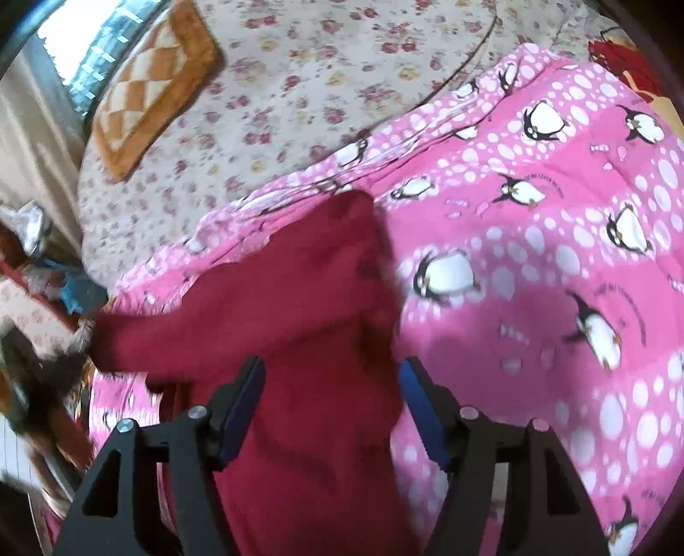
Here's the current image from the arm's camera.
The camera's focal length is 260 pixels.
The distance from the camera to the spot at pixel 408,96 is 25.5 centimetres.
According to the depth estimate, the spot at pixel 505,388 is 11.4 centimetres from the camera.
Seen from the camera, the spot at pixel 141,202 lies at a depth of 47.8 centimetres.
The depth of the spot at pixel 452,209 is 21.0 centimetres.
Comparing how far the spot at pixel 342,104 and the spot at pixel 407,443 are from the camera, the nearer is the spot at pixel 407,443.
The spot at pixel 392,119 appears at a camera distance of 27.2 centimetres.
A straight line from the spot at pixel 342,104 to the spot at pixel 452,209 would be 21.7 centimetres long.
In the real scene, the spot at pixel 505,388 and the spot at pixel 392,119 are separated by 31.4 centimetres, point to point.
